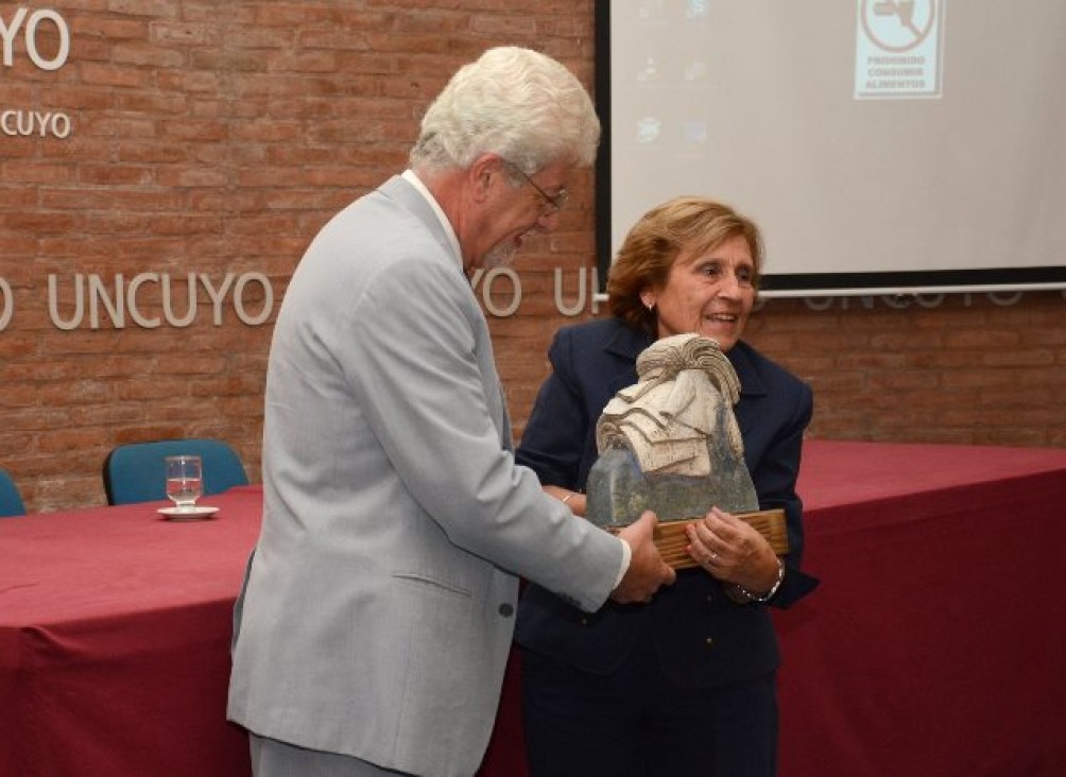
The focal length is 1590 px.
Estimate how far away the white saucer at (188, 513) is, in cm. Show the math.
Opposite edges: (157, 513), (219, 513)
Physical size ~ 13.1 cm
Size in the image = 219 - 157 = 62 px
Distance from the camera = focal length * physical size / size in the image = 1590 * 13.1 / 62 = 336.0 cm
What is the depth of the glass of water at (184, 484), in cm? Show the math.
Opposite edges: (184, 454), (184, 507)
Physical size ~ 11.4 cm
Size in the image = 507 - 454 = 53 px
Distance from the camera = focal length * physical size / size in the image = 1590 * 11.4 / 53 = 342.0 cm
